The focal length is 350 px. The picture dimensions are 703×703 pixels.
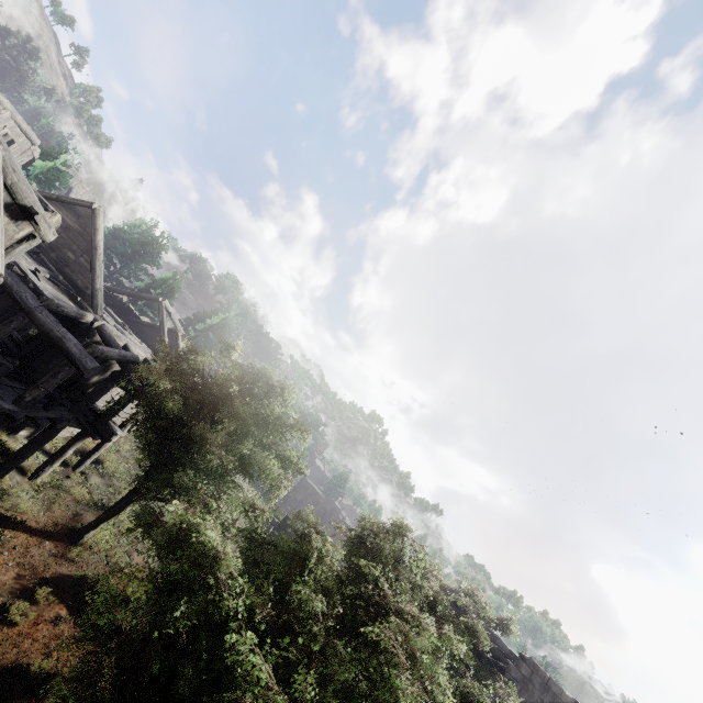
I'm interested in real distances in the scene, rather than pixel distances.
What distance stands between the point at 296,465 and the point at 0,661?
9414 millimetres

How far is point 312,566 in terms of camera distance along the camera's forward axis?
7.18 m

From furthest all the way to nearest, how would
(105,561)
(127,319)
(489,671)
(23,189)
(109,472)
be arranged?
(127,319), (489,671), (109,472), (105,561), (23,189)

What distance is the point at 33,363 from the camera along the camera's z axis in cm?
1302

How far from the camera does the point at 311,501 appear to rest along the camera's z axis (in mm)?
48969

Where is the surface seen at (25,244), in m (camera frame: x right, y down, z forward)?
(-7.01, -2.30, 7.56)

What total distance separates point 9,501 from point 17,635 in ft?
16.5

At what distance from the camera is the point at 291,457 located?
15.4m

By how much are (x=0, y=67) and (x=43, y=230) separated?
77756 millimetres

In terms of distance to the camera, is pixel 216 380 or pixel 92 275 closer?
pixel 216 380

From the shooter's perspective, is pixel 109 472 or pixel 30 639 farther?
pixel 109 472

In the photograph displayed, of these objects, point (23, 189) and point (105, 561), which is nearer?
point (23, 189)

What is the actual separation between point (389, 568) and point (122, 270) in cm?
4098

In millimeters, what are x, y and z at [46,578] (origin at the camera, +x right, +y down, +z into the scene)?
(-9586, 7134, 11055)

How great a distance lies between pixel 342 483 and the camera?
246 ft

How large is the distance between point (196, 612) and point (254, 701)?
1964 mm

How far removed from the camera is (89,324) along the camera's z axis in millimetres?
14188

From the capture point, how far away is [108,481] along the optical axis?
679 inches

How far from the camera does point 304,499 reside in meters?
48.9

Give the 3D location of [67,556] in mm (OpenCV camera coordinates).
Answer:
(-9814, 7080, 12148)

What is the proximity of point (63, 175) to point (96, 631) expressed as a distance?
105 feet

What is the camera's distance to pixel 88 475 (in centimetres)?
1670

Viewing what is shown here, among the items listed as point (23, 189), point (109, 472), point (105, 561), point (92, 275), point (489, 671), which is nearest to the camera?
point (23, 189)
